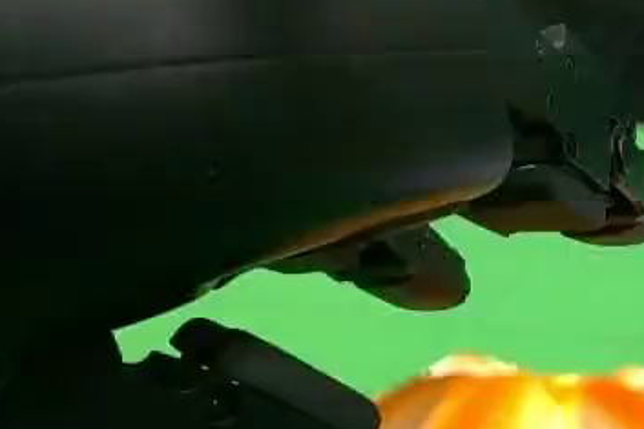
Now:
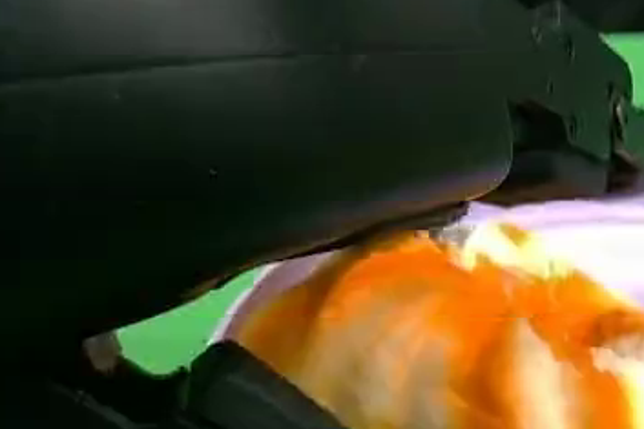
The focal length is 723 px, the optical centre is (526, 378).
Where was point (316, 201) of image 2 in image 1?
on the gripper
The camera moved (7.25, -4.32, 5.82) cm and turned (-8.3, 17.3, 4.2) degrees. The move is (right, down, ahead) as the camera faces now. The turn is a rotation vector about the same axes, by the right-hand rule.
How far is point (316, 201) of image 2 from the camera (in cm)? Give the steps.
In image 1: it moves with the camera, so can't triangulate
Estimated depth ≈ 6.8 cm
